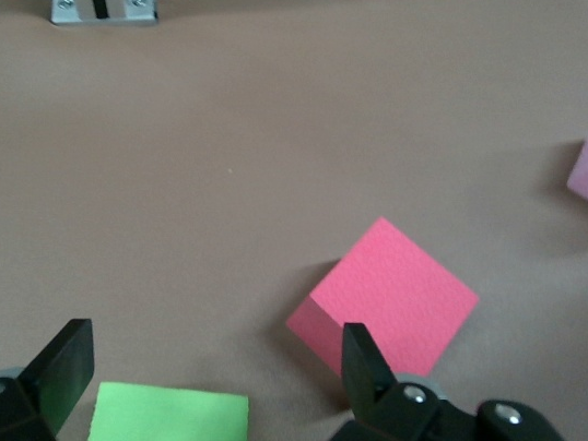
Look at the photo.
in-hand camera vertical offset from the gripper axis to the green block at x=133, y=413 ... down 2.7 centimetres
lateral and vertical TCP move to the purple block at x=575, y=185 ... right 25.8 centimetres / up 4.8 centimetres
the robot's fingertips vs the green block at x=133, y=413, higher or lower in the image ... higher
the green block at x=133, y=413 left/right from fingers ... left 3.3 centimetres
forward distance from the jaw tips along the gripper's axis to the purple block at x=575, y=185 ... 15.6 centimetres
